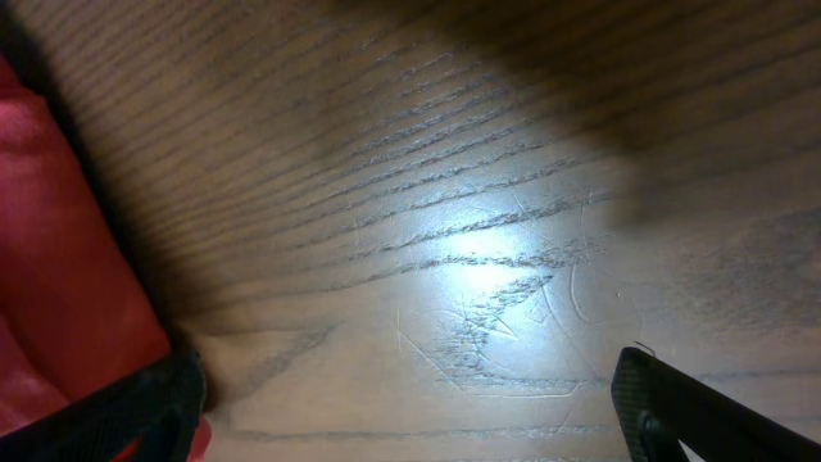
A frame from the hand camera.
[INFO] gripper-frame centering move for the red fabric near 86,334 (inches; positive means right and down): -4.6, 1.0
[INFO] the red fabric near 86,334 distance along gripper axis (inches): 1.9
